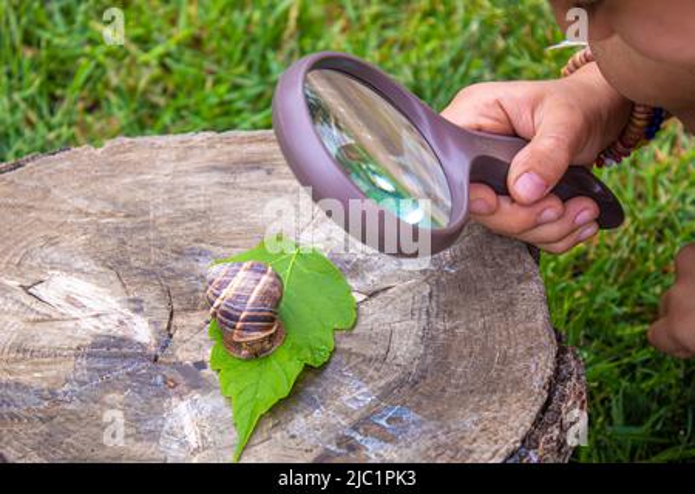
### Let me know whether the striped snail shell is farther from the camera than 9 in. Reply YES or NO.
YES

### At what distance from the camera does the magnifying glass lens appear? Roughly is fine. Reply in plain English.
Depth: 23 in.

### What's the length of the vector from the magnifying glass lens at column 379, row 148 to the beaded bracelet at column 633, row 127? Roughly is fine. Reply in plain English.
Estimated: 7 in.

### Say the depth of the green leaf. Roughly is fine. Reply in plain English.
About 23 in.

